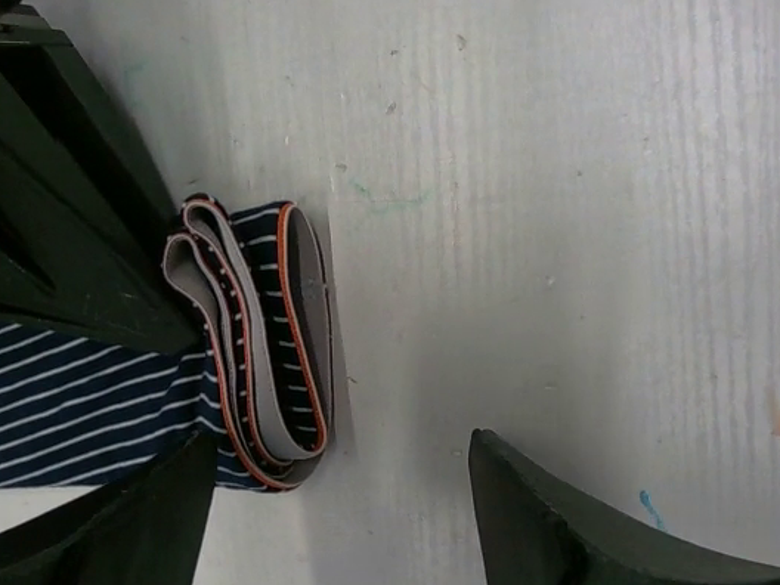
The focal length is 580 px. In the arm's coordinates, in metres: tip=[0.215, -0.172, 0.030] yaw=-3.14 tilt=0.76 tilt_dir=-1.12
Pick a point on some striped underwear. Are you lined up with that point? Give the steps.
Striped underwear: pixel (5, 405)
Spot straight below the gripper: (377, 416)
Gap right in the picture ≈ -0.143 m
Gap up in the picture ≈ -0.010 m
Picture right, in the arm's axes = (cos(yaw), sin(yaw)) = (cos(-3.14), sin(-3.14)) = (-1.000, -0.002)
Picture up, in the arm's axes = (-sin(yaw), cos(yaw)) = (0.002, -1.000)
Move = gap right · picture right + gap up · picture up = -0.143 · (-1.000, -0.002) + (-0.010) · (0.002, -1.000) = (0.143, 0.010) m
Target = tip + move = (0.215, -0.172) + (0.143, 0.010) = (0.358, -0.162) m
Length of the move = √(0.143² + 0.010²) = 0.143 m
Lined up (within 0.02 m)? 0.143 ≥ 0.02, so no
